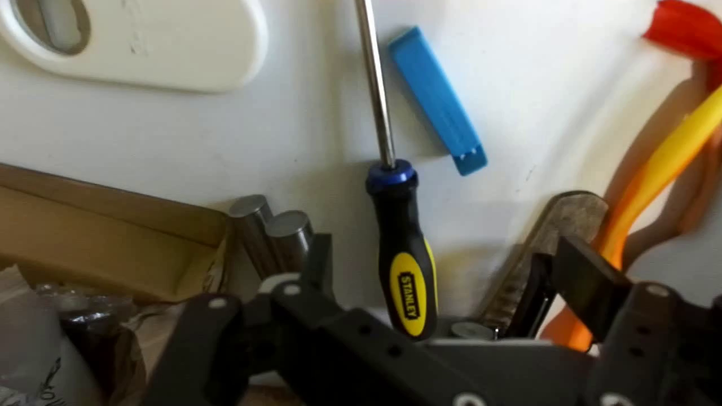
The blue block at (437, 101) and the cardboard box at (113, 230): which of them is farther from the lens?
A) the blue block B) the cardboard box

B) the cardboard box

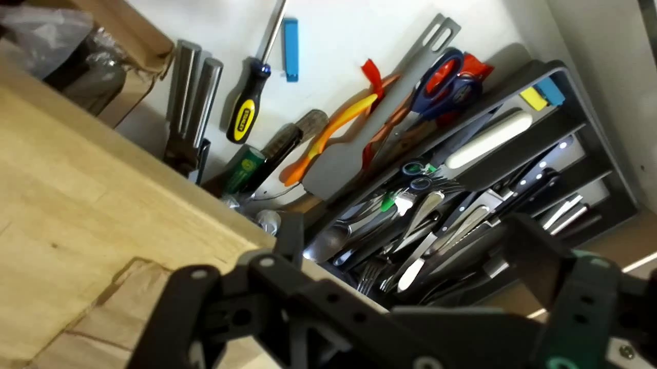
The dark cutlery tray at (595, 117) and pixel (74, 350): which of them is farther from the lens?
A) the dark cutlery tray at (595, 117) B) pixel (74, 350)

A) the dark cutlery tray at (595, 117)

